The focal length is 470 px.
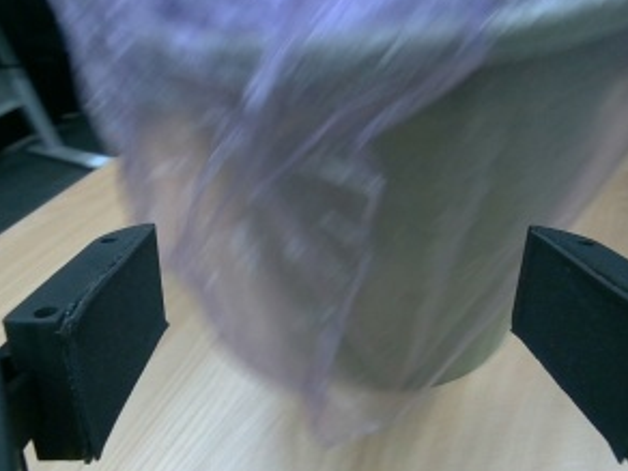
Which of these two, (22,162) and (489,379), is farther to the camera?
(22,162)

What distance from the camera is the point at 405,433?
24.0cm

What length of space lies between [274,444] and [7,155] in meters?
2.261

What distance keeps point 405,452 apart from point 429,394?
0.118 ft

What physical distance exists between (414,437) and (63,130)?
91.48 inches

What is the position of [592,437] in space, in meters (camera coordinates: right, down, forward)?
(0.137, 0.099, 0.229)

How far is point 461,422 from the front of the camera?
0.241 metres

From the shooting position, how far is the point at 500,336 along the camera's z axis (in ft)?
0.860

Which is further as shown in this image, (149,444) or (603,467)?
(149,444)

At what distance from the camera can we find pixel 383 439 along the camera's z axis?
239 millimetres

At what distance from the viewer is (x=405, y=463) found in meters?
0.228

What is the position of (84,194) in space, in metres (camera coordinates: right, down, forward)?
(-0.232, -0.041, 0.464)

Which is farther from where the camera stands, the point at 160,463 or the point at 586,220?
the point at 586,220

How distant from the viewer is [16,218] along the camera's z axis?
1.633 metres

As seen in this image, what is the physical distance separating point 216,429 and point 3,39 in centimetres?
202.2

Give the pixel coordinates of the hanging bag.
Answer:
(297, 203)

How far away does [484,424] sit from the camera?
0.786 ft

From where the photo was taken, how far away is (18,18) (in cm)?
189.0
